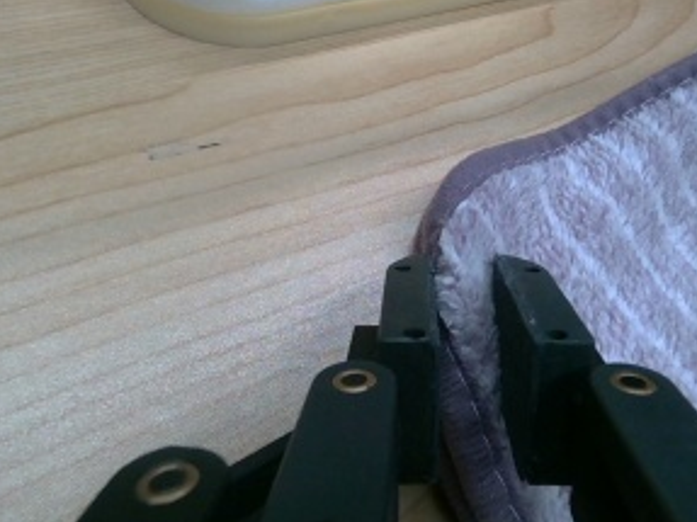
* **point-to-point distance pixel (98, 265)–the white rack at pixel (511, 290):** white rack not visible
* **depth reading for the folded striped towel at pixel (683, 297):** 11.1 cm
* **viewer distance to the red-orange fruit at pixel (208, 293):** can't see any red-orange fruit
